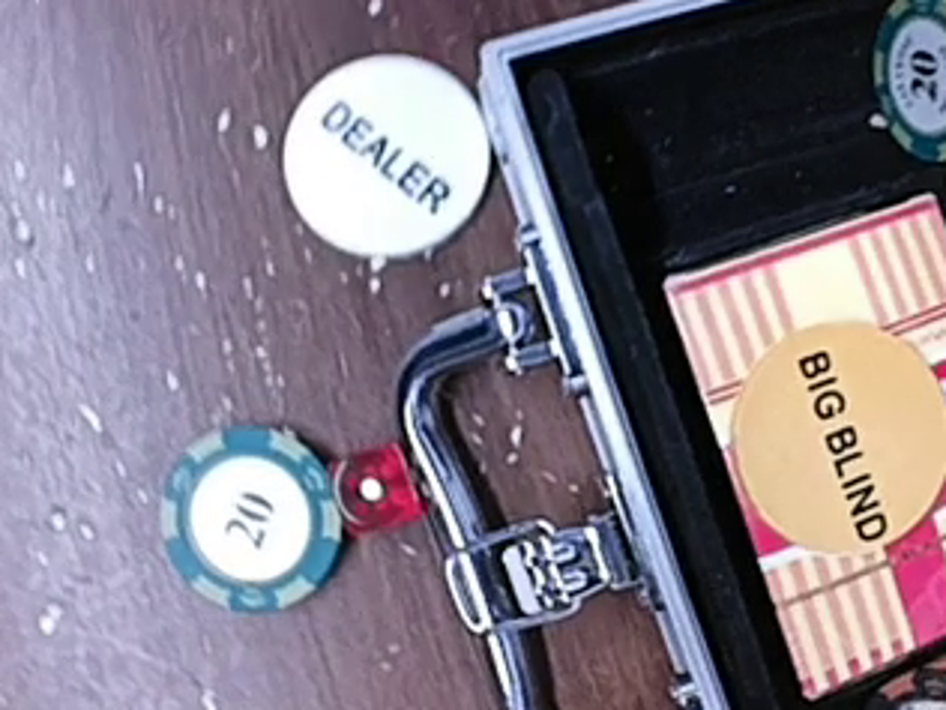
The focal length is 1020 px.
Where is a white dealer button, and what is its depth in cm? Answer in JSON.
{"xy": [390, 157], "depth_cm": 22.6}
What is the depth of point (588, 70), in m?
0.21
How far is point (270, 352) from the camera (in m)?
0.22
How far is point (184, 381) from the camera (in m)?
0.21
